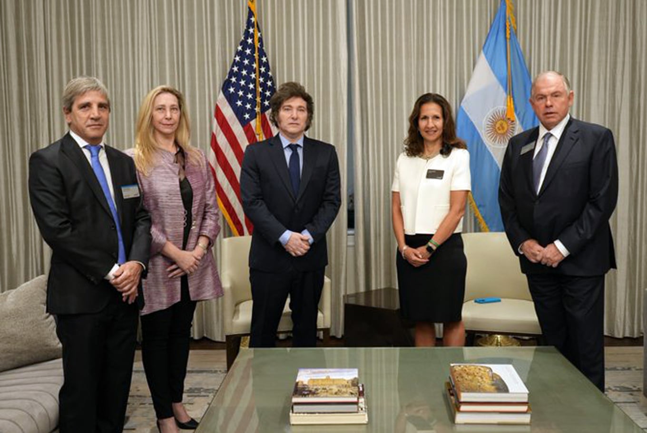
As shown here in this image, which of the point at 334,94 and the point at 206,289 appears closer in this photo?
the point at 206,289

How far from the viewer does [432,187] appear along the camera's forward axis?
10.7ft

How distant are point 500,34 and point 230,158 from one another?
223cm

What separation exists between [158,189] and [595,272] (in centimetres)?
209

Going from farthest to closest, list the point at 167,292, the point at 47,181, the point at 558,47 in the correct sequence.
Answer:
1. the point at 558,47
2. the point at 167,292
3. the point at 47,181

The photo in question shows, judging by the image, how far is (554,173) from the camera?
9.25ft

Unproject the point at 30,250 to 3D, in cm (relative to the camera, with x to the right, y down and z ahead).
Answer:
(-235, 27, 477)

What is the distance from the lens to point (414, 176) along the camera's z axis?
3.32m

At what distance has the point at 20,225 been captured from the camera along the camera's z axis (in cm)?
474

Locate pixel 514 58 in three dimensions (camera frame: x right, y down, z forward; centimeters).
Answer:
(143, -118, 445)

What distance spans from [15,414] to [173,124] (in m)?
1.42

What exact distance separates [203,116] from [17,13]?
164cm

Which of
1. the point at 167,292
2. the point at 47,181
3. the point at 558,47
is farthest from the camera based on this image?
the point at 558,47

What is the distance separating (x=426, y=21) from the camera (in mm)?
4535

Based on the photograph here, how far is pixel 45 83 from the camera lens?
4.63m

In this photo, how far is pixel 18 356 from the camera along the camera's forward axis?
287cm

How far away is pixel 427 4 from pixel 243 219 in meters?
2.15

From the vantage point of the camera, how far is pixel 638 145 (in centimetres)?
455

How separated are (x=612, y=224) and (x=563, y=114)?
2117 mm

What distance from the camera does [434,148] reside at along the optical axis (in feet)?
11.0

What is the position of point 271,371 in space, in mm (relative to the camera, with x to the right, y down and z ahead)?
(-202, 601, 2309)

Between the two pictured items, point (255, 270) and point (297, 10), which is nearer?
point (255, 270)

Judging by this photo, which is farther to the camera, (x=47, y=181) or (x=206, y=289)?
(x=206, y=289)
